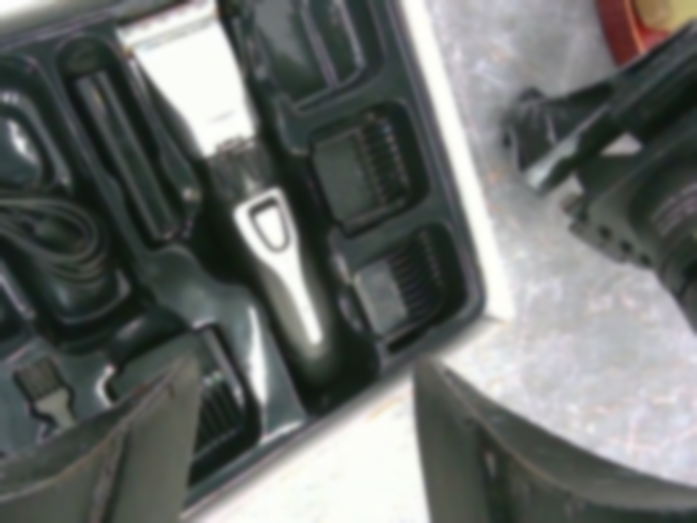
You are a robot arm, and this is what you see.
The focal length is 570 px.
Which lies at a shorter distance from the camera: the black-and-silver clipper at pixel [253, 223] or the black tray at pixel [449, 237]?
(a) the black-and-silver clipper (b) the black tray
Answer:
(a) the black-and-silver clipper
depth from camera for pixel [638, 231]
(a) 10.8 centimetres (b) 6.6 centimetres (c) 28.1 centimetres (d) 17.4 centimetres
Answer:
(c) 28.1 centimetres
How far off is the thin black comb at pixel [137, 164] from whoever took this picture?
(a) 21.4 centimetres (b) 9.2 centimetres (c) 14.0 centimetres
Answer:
(a) 21.4 centimetres
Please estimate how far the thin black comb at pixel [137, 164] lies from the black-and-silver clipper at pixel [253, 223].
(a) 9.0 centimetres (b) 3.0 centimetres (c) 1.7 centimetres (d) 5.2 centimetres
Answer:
(d) 5.2 centimetres
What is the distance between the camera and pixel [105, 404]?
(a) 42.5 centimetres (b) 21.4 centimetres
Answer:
(b) 21.4 centimetres
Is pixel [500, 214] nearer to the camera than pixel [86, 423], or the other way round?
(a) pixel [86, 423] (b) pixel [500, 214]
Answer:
(a) pixel [86, 423]
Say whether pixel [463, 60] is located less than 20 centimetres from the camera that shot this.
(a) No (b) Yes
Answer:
(a) No
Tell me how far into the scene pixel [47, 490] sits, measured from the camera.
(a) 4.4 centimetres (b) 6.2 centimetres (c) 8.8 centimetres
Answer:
(b) 6.2 centimetres
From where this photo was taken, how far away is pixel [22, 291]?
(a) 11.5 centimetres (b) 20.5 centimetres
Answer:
(b) 20.5 centimetres
